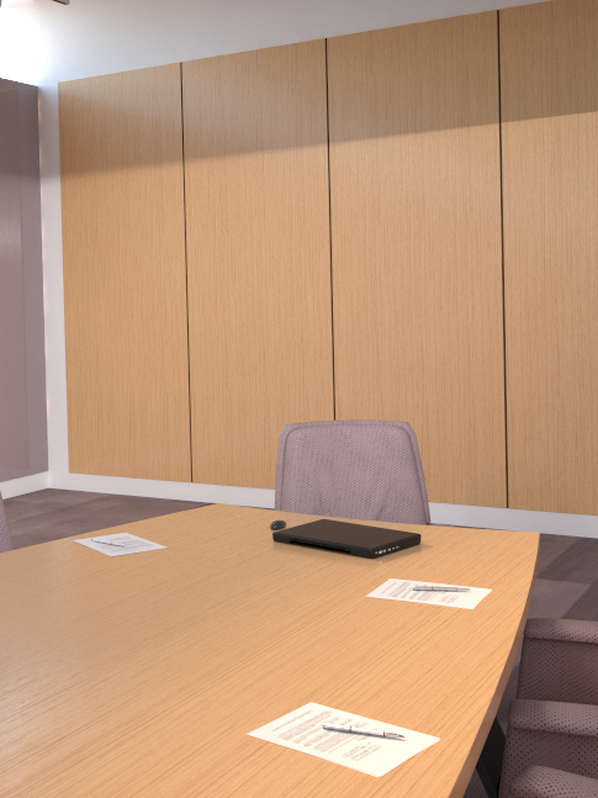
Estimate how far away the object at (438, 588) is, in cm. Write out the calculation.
Endpoints: (412, 587), (471, 589)
Real span ≈ 12.9 cm
Span in pixels = √((471 − 412)² + (589 − 587)²) = 59 px
Focal length ≈ 1090 px
Distance from the camera = focal length × real span ÷ span in pixels = 1090 × 12.9 ÷ 59 = 238.3 cm
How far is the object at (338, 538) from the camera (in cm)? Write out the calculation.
Endpoints: (272, 535), (421, 537)
Real span ≈ 39.3 cm
Span in pixels = √((421 − 272)² + (537 − 535)²) = 149 px
Distance from the camera = focal length × real span ÷ span in pixels = 1090 × 39.3 ÷ 149 = 287.5 cm
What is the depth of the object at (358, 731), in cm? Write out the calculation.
Endpoints: (321, 725), (405, 737)
Real span ≈ 12.5 cm
Span in pixels = √((405 − 321)² + (737 − 725)²) = 85 px
Distance from the camera = focal length × real span ÷ span in pixels = 1090 × 12.5 ÷ 85 = 160.3 cm
